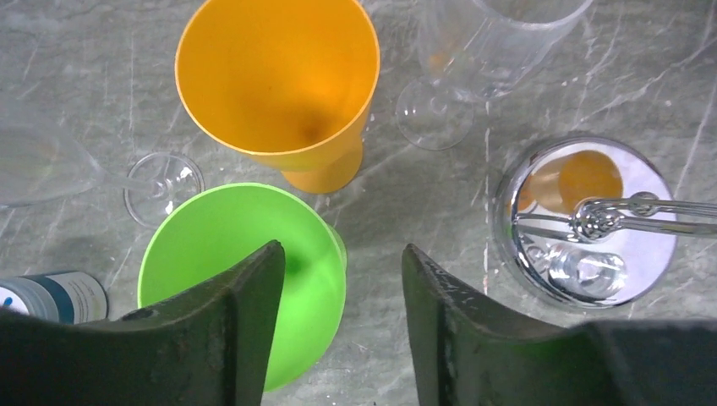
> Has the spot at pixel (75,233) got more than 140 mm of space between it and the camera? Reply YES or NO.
YES
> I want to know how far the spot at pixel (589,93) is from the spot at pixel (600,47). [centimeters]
4.4 cm
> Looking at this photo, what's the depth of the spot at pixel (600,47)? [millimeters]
323 mm
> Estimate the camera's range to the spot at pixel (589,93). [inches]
12.6 in
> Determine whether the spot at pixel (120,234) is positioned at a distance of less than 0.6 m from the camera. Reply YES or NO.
YES
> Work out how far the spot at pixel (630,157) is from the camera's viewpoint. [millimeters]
293 mm
